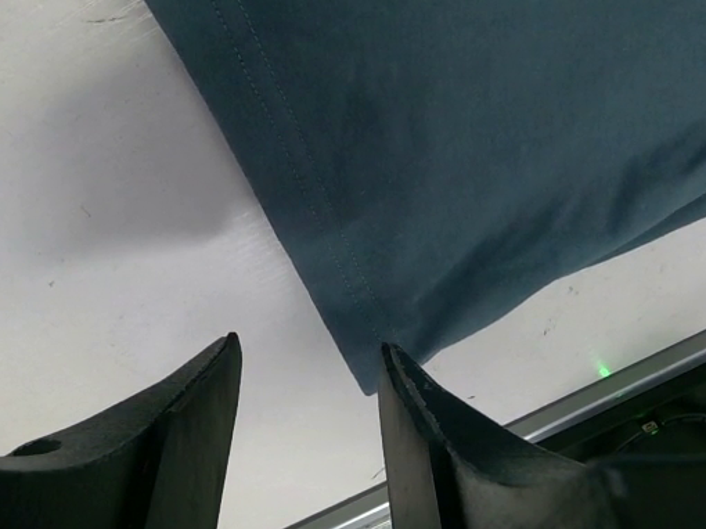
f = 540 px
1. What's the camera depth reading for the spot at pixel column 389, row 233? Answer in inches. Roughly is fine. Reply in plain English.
The distance between the lens and the spot at pixel column 389, row 233 is 8 in.
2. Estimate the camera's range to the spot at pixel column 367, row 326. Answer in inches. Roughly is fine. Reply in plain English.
The camera is separated from the spot at pixel column 367, row 326 by 8 in.
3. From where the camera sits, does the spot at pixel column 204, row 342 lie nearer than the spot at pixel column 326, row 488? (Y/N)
Y
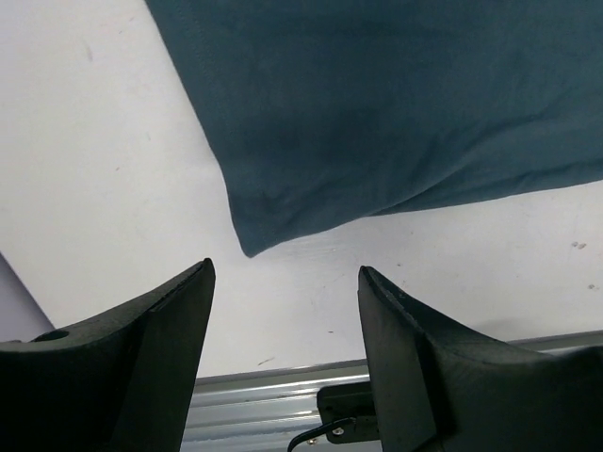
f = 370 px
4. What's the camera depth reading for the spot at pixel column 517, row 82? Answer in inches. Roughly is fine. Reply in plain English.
The distance between the lens and the spot at pixel column 517, row 82 is 8 in.
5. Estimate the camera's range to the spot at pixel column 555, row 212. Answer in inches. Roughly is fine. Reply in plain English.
The camera is separated from the spot at pixel column 555, row 212 by 9 in.
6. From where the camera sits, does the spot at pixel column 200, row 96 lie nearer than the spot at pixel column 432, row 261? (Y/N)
Y
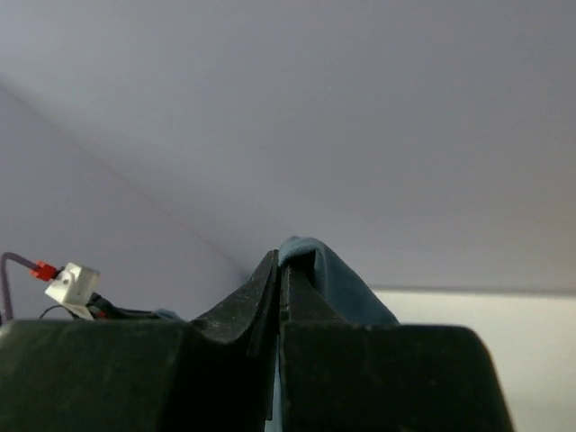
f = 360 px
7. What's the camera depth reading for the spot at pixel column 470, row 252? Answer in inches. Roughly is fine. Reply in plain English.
The distance between the lens and the spot at pixel column 470, row 252 is 24 in.
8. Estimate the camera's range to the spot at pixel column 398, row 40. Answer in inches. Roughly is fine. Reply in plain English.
The camera is separated from the spot at pixel column 398, row 40 by 13 in.
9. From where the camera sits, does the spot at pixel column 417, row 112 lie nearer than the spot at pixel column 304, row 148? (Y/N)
Y
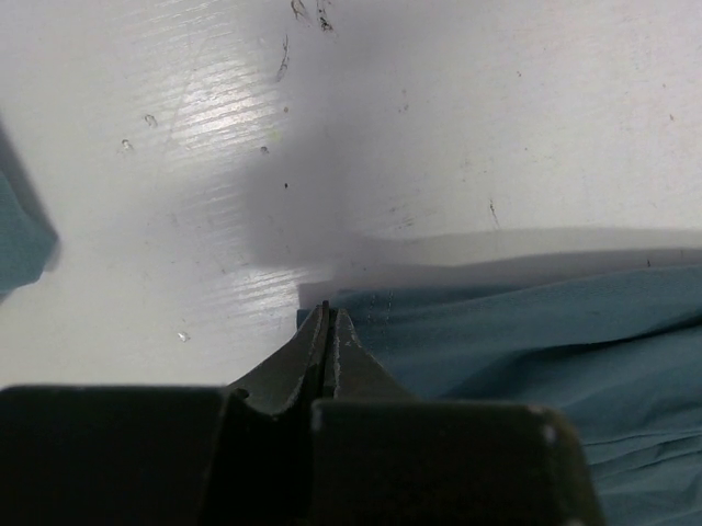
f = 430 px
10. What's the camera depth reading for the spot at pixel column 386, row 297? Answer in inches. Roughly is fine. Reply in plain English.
The distance between the lens and the spot at pixel column 386, row 297 is 7 in.
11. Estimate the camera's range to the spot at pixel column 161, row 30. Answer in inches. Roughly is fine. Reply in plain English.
The camera is separated from the spot at pixel column 161, row 30 by 6 in.
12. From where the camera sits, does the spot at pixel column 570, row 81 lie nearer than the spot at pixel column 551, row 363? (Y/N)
Y
